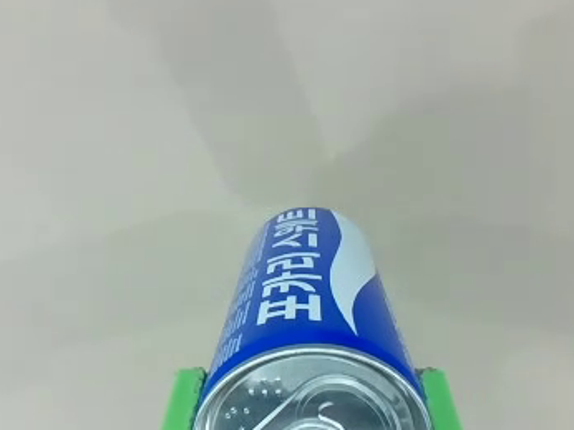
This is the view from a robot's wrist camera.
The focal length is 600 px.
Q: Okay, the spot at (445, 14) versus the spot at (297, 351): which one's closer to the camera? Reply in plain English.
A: Out of the spot at (445, 14) and the spot at (297, 351), closest to the camera is the spot at (297, 351).
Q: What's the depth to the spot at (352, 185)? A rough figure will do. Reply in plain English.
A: The depth of the spot at (352, 185) is 30 cm.
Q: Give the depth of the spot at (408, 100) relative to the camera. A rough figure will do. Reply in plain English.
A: Looking through the camera, the spot at (408, 100) is about 29 cm away.
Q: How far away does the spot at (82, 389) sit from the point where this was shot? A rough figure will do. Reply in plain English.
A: Measured from the camera, the spot at (82, 389) is 33 cm away.
